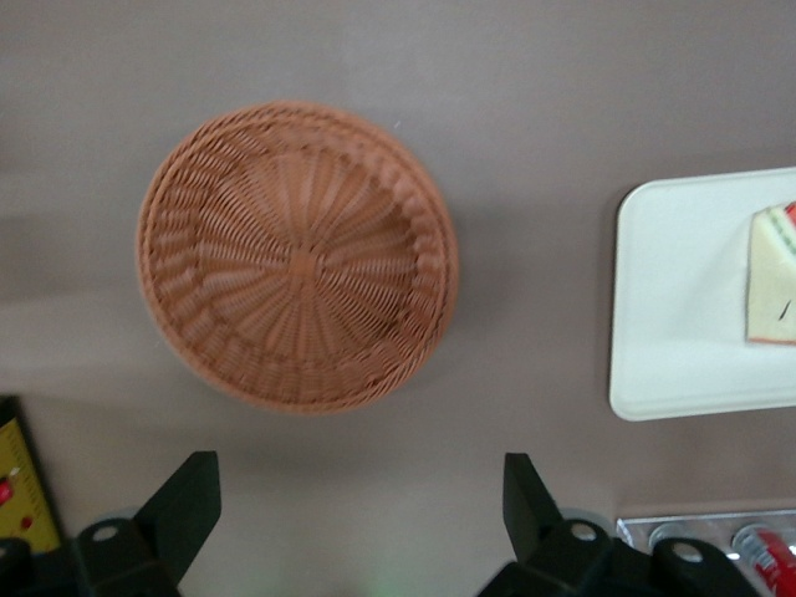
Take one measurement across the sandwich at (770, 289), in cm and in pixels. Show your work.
Actual size ≈ 13.5 cm
Endpoints: (770, 208), (770, 342)
Apparent size = 342 - 208 = 134 px
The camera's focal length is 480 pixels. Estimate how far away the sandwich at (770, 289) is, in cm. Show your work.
Depth = focal length * actual size / apparent size = 480 * 13.5 / 134 = 48.4 cm
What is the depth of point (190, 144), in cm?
40.3
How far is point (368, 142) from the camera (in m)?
0.401
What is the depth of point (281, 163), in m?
0.451
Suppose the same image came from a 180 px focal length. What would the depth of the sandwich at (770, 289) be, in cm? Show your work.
Depth = focal length * actual size / apparent size = 180 * 13.5 / 134 = 18.1 cm
